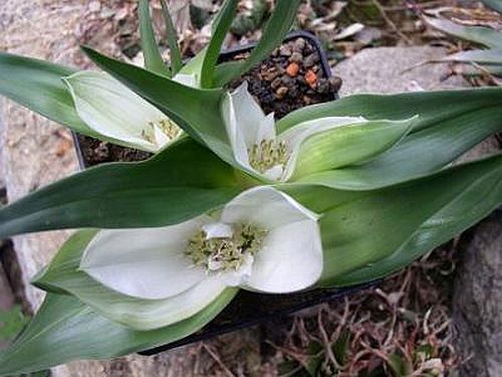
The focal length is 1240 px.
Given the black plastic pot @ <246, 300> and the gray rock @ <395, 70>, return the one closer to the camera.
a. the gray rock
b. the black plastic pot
b
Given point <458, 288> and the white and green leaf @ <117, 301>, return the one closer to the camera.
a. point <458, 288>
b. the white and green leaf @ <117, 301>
b
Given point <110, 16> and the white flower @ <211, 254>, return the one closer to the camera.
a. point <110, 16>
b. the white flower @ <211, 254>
b
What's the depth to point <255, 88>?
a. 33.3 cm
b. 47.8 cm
b
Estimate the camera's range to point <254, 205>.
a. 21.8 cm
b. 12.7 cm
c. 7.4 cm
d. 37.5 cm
d
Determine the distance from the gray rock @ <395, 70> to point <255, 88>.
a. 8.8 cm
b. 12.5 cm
a
